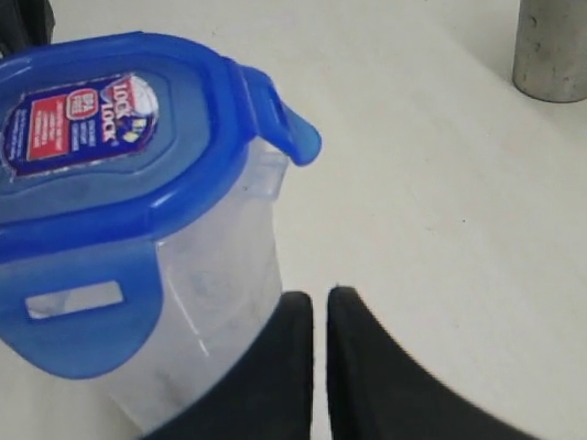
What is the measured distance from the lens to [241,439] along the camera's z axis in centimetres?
6.1

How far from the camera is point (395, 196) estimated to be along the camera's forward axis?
36.0 cm

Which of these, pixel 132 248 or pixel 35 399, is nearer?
pixel 132 248

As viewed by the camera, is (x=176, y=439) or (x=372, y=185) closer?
(x=176, y=439)

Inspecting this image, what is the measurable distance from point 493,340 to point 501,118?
18.9 centimetres

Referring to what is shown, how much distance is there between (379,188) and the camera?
0.37m

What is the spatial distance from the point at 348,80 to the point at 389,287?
21.2cm

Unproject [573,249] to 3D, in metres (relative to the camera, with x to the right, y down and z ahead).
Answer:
(0.164, 0.017, 0.320)

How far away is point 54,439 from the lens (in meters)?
0.27

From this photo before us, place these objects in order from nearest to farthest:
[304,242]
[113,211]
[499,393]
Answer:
[113,211] → [499,393] → [304,242]

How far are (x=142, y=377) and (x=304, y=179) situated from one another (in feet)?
0.76

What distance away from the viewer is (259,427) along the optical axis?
64 millimetres

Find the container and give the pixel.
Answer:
(212, 314)

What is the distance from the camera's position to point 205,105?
136mm

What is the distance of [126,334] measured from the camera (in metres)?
0.13

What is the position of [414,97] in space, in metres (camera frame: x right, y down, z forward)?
(0.097, -0.098, 0.431)

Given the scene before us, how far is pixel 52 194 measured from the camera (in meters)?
0.12

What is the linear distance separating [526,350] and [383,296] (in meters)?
0.08
